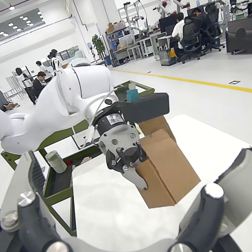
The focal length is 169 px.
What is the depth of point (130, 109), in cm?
23.2
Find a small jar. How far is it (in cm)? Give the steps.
Position in the image: (56, 160)
Opposite edges: (49, 152), (63, 172)
Size in the image = √((63 - 49)² + (172 - 152)²) = 24 px
True size ≈ 14.6 cm
Depth = focal length · true size / size in the image = 169 · 14.6 / 24 = 102.8 cm
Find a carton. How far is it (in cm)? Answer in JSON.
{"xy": [169, 169], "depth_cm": 28.1}
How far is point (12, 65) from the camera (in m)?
5.84
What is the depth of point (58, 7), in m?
6.10
